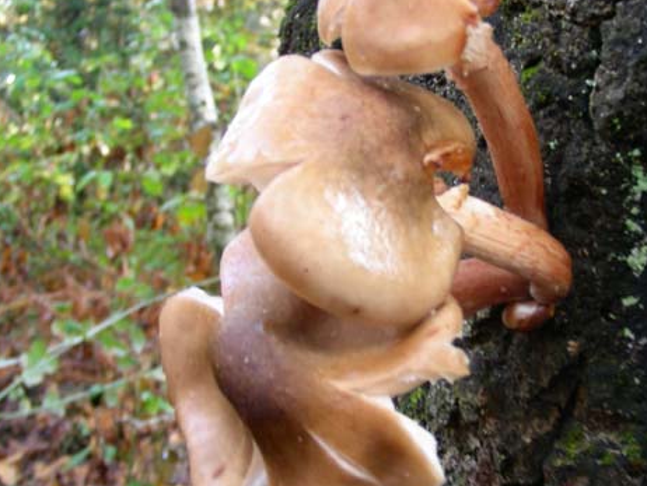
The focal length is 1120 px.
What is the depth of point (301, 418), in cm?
27.8
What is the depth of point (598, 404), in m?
0.313
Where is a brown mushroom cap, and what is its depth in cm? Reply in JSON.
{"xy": [329, 411], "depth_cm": 27.4}
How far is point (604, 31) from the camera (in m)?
0.310
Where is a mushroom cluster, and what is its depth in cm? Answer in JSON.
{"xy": [362, 244], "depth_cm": 25.0}
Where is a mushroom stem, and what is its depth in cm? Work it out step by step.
Position in the image: (503, 123)
Opposite edges: (471, 25), (538, 226)
Span in the image = sqrt((538 - 471)^2 + (226 - 25)^2) = 212 px
Real span ≈ 5.5 cm
Depth = focal length * real span / span in the image = 1120 * 5.5 / 212 = 29.1 cm
